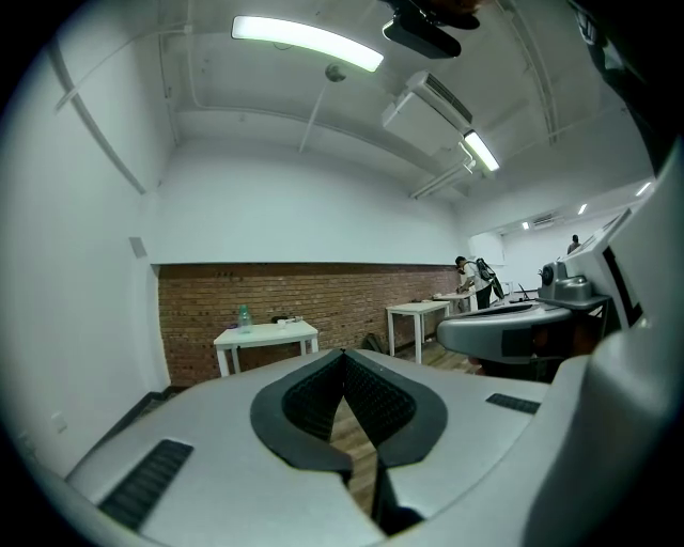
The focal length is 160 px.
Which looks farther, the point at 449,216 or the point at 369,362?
the point at 449,216

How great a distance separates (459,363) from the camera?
165.9 cm

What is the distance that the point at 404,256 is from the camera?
100.57 inches

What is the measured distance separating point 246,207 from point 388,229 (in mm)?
2002

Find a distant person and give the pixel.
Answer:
(468, 277)

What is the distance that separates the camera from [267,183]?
170.6 cm

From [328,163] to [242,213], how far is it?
4.712 ft

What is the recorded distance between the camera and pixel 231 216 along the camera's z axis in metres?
1.488

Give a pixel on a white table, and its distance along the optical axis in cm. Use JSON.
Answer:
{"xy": [265, 335], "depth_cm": 114.5}

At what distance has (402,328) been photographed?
2.481 meters

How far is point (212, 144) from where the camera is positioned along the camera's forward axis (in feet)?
4.601

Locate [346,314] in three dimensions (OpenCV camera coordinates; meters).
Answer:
(0.051, 0.561, 2.088)

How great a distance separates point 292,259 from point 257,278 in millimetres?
450

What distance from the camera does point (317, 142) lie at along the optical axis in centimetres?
193.7

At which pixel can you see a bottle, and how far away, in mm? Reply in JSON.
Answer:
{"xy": [245, 315], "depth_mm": 1202}

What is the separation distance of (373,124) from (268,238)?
213.8cm

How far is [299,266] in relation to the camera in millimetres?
1903

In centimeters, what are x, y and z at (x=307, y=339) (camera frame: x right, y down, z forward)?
(-29.2, 55.1, 125.3)

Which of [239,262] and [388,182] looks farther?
[388,182]
